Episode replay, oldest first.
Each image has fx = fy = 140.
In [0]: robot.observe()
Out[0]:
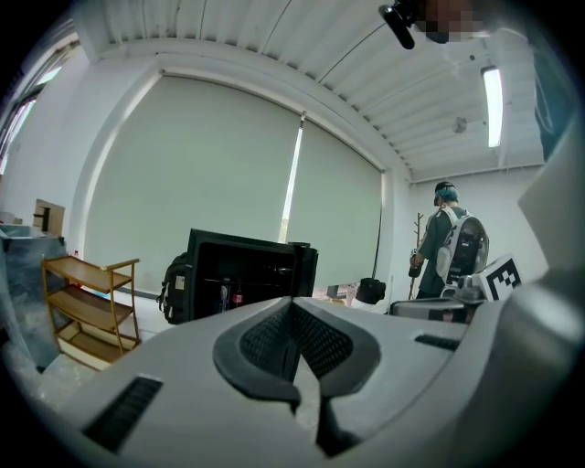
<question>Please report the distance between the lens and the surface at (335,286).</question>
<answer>roughly 1.63 meters</answer>
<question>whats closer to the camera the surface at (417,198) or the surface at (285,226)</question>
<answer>the surface at (285,226)</answer>
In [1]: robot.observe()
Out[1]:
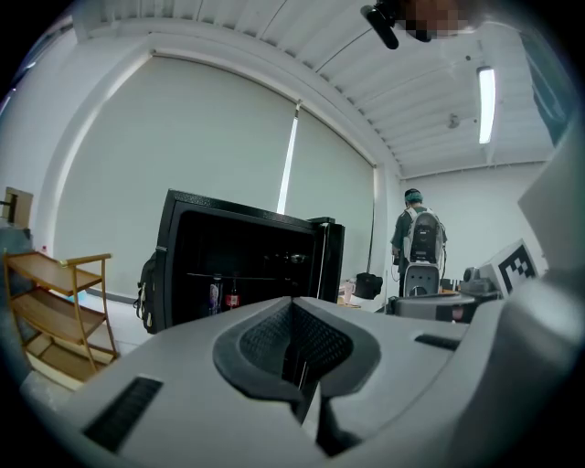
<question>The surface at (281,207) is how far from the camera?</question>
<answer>roughly 1.15 meters</answer>
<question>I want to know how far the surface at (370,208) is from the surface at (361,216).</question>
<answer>roughly 0.38 meters</answer>
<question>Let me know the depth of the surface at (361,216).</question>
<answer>roughly 1.92 meters</answer>
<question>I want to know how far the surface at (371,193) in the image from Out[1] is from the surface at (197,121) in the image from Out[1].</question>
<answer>roughly 2.54 meters</answer>
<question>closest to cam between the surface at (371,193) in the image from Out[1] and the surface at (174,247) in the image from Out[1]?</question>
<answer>the surface at (174,247) in the image from Out[1]</answer>
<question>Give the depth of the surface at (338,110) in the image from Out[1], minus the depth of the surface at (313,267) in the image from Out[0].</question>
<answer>0.96 meters</answer>
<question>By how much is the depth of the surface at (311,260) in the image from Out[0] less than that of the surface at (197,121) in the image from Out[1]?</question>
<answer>0.29 meters</answer>
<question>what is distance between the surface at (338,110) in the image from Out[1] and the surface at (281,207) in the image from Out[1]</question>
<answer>roughly 1.59 meters</answer>
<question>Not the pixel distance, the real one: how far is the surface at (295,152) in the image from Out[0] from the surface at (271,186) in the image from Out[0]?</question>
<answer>roughly 0.50 meters</answer>
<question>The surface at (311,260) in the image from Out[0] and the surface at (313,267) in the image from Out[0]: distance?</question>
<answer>roughly 0.02 meters</answer>
